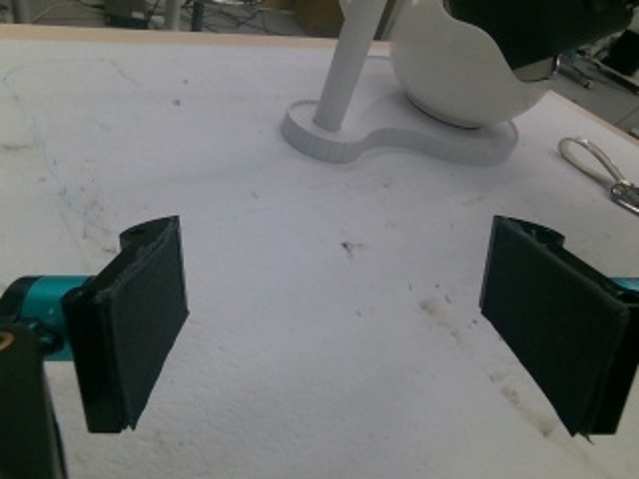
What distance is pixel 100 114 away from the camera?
25.3cm

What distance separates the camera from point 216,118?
288mm

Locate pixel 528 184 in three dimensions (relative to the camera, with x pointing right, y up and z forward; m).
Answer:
(0.170, 0.045, 0.362)

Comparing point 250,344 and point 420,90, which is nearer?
point 250,344

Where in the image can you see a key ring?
[618,180]

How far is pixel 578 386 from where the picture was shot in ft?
0.257

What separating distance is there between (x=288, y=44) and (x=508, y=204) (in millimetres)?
265

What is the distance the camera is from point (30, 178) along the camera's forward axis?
198 millimetres

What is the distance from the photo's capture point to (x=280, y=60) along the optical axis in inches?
15.60

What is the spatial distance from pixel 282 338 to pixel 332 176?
0.132 m

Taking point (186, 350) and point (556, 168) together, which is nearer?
point (186, 350)

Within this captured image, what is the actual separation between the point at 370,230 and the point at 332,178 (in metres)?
0.049

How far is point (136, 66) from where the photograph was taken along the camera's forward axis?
1.013ft

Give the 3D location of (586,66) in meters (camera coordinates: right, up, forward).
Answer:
(2.217, 1.443, 3.717)

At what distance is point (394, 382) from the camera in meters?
0.179

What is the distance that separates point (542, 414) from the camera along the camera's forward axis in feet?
0.632

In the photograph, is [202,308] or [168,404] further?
[202,308]

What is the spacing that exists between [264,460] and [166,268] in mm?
86
